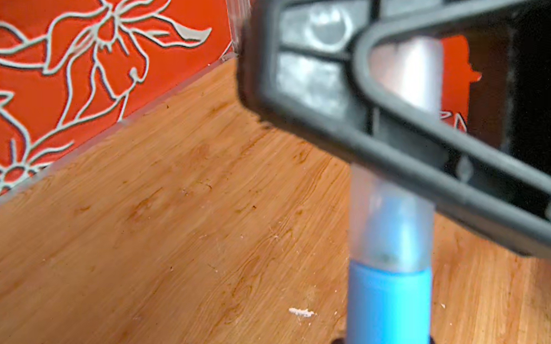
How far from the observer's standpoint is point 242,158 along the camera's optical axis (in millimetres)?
625

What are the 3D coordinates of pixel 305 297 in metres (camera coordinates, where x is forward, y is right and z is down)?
(0.458, 0.040, 0.138)

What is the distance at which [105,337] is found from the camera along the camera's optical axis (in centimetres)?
45.9

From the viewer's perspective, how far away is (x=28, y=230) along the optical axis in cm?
56.2

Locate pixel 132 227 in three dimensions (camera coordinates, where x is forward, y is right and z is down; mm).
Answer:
(551, -173, 64)

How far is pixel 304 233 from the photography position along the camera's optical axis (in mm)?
519

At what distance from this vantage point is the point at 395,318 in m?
0.06

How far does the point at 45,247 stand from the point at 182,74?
1.248 ft

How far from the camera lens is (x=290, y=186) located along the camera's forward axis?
578 mm

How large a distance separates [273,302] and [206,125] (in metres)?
0.33

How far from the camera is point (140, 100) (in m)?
0.75

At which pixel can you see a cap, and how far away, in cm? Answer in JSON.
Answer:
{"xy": [393, 220], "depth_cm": 6.0}

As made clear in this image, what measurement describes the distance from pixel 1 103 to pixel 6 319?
25.8cm

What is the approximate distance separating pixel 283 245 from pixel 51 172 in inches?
14.16

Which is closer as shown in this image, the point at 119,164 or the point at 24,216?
the point at 24,216

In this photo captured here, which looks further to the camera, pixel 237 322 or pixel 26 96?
pixel 26 96

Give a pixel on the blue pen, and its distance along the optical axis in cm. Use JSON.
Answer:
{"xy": [386, 308], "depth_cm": 6.1}

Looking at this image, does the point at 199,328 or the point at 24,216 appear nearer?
the point at 199,328

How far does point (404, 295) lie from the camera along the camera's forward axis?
60mm
